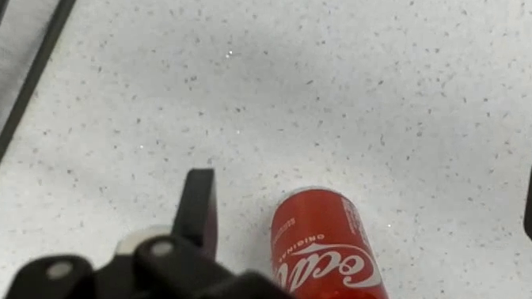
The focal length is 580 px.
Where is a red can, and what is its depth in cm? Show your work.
Position in the image: (325, 268)
Edges: (275, 273), (368, 242)
Apparent size = √((368 - 275)² + (273 - 242)²) = 98 px
Actual size ≈ 5.0 cm
Depth = focal length · actual size / apparent size = 580 · 5.0 / 98 = 29.6 cm
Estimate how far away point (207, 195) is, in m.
0.141
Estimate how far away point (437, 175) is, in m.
0.357
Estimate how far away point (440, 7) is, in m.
0.321
